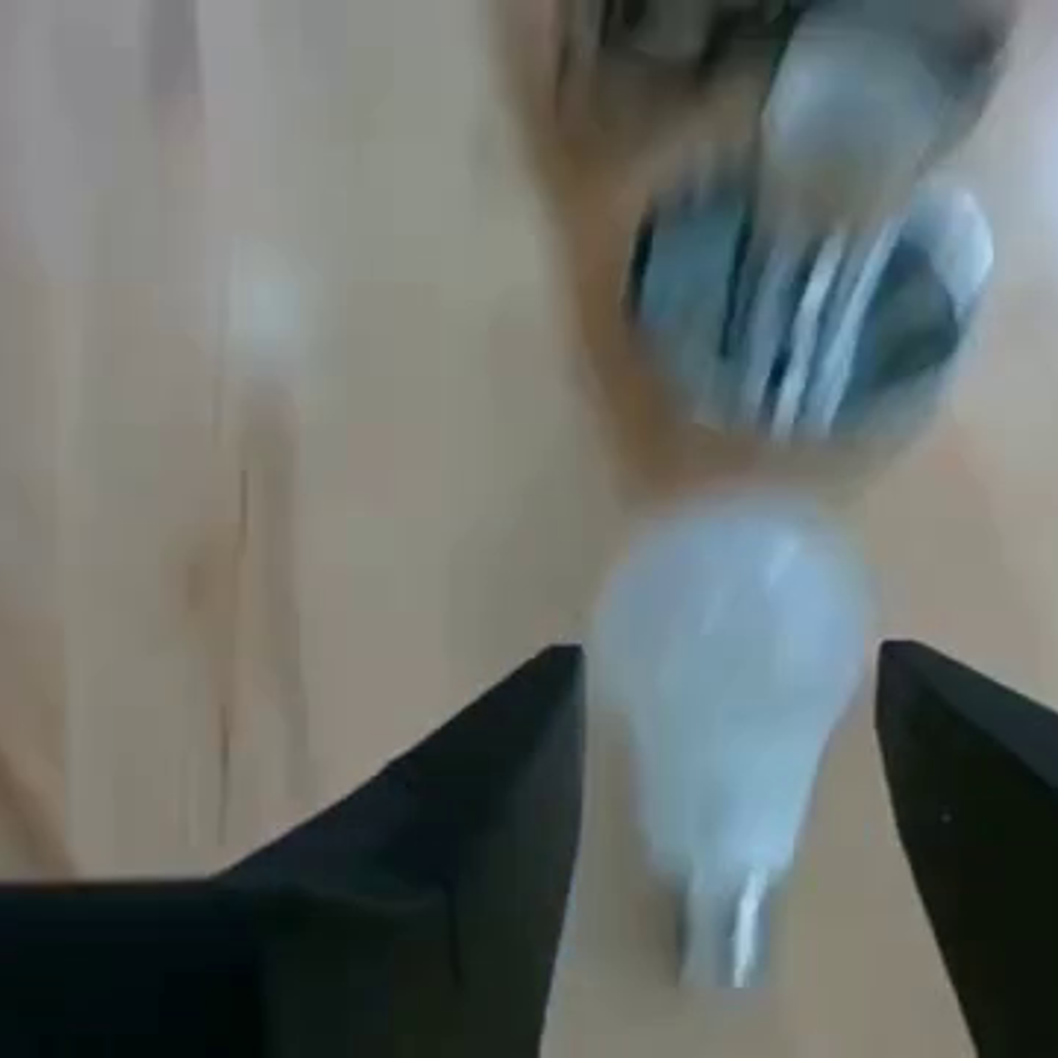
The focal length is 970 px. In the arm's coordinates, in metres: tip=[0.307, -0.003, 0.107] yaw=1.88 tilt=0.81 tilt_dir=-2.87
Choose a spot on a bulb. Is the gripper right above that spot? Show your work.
Bulb: pixel (730, 636)
Going straight down, the gripper lands at: (708, 836)
Error right in the picture ≈ 0.005 m
Error up in the picture ≈ 0.043 m
Picture right, in the arm's axes = (cos(yaw), sin(yaw)) = (cos(1.88), sin(1.88)) = (-0.304, 0.953)
Picture up, in the arm's axes = (-sin(yaw), cos(yaw)) = (-0.953, -0.304)
Move = error right * picture right + error up * picture up = 0.005 * (-0.304, 0.953) + 0.043 * (-0.953, -0.304) = (-0.042, -0.008) m
Target = tip + move = (0.307, -0.003) + (-0.042, -0.008) = (0.265, -0.011) m
Distance to move = sqrt((-0.042)^2 + (-0.008)^2) = 0.043 m
Lined up (within 0.02 m)? 0.043 >= 0.02, so no
